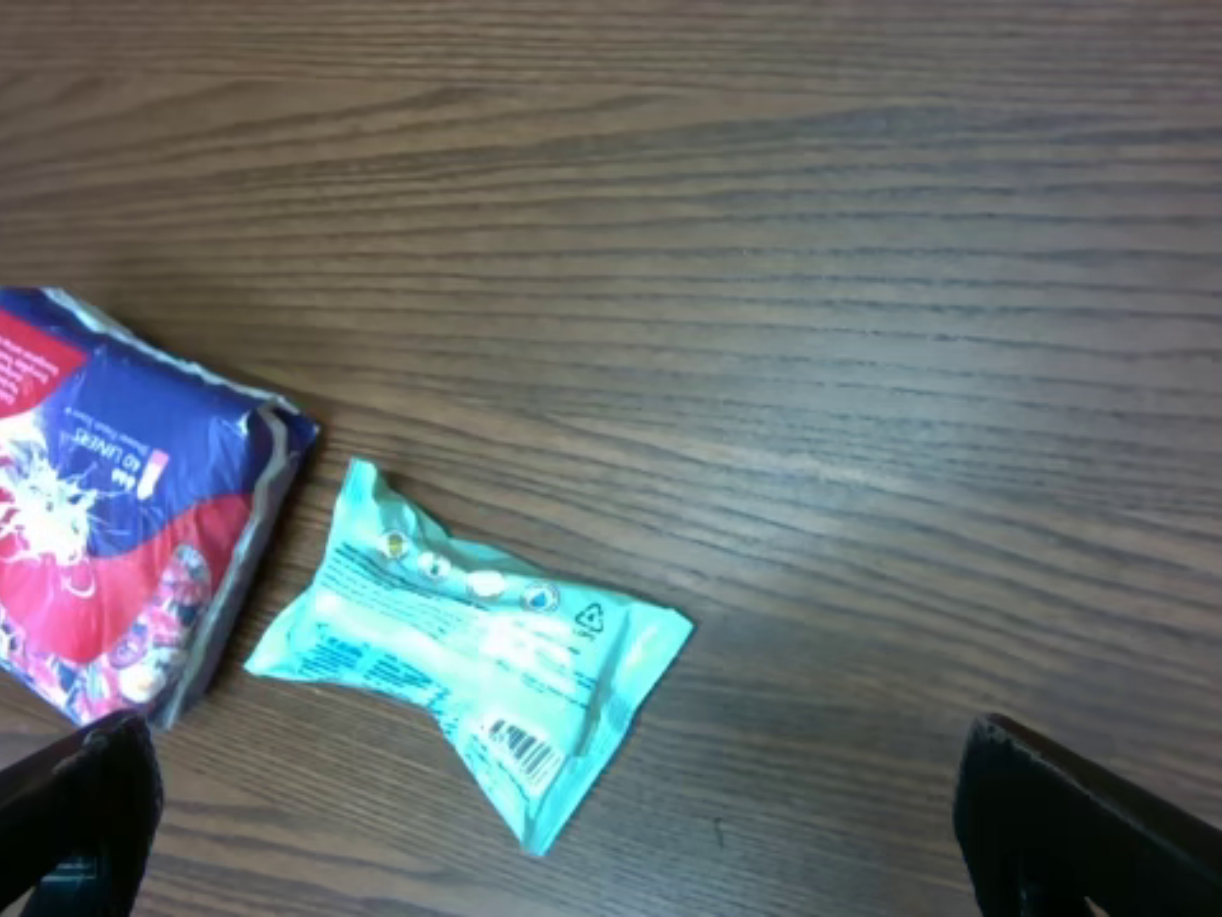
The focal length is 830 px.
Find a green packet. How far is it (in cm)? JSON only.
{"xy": [434, 622], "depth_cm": 26.3}
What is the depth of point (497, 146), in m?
0.311
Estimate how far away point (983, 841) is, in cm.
8.9
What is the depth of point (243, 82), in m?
0.350
